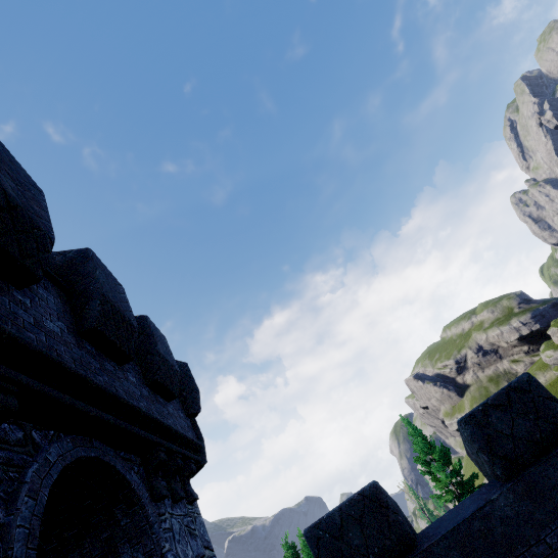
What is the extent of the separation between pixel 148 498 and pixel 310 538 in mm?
2774

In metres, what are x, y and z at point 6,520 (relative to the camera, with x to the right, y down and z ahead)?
(-2.38, 2.13, 2.86)

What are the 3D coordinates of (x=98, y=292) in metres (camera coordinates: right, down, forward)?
(-2.96, 0.25, 5.46)

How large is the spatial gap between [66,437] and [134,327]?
2.44 m

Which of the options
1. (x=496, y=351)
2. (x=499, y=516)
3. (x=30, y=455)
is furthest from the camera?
(x=496, y=351)

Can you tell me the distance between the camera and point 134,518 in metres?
5.17

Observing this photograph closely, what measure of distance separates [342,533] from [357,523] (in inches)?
10.0

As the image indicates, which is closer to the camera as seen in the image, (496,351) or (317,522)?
(317,522)

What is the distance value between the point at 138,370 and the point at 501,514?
673 centimetres

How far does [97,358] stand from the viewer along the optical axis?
17.4ft

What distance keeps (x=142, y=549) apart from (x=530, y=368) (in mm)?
75613

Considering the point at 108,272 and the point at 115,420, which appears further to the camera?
the point at 108,272

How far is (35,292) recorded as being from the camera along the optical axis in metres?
4.42

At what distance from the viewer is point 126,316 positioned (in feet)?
20.2

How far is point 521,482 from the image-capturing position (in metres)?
4.11

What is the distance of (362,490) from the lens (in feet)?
15.7

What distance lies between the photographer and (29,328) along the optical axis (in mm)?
3833

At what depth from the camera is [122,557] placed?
16.4 ft

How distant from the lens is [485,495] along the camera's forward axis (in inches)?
173

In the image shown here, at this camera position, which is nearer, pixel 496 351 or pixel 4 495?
pixel 4 495

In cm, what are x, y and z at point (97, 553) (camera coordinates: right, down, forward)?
(-281, 427, 500)

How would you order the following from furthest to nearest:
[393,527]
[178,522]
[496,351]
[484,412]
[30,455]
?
1. [496,351]
2. [178,522]
3. [484,412]
4. [393,527]
5. [30,455]

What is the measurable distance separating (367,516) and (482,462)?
1938mm
